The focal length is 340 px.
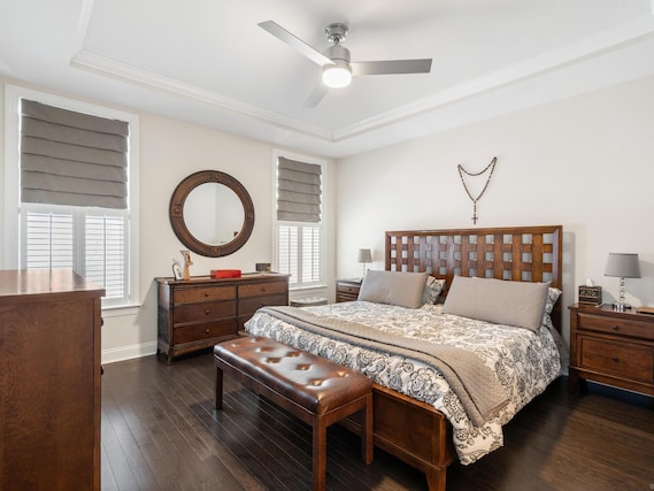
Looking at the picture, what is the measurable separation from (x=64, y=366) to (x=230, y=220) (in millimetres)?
3504

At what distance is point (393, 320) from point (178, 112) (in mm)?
3286

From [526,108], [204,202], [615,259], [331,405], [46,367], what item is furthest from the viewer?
[204,202]

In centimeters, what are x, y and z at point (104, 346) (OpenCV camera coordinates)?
(-239, 109, 383)

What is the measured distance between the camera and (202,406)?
278 centimetres

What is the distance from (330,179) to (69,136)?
3495 mm

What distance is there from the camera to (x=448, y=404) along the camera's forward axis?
174cm

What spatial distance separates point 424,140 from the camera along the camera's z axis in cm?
459

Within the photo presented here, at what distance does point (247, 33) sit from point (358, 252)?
350 cm

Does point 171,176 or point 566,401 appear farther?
point 171,176

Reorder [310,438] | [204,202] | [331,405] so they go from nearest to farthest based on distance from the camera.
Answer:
1. [331,405]
2. [310,438]
3. [204,202]

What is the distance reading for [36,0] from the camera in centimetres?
226

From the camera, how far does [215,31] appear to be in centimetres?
268

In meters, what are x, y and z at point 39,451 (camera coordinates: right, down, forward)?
(-1.03, 0.74, 1.29)

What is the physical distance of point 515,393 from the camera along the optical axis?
7.29 ft

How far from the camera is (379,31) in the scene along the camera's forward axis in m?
2.63

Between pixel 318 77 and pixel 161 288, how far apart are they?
113 inches

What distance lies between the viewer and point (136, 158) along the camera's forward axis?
3968mm

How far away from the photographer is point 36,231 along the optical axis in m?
3.46

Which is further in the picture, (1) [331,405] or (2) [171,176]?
(2) [171,176]

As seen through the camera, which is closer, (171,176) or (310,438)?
(310,438)

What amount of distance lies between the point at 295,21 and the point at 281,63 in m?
0.62

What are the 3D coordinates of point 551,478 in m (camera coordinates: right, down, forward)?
(1.24, 1.29, 1.84)
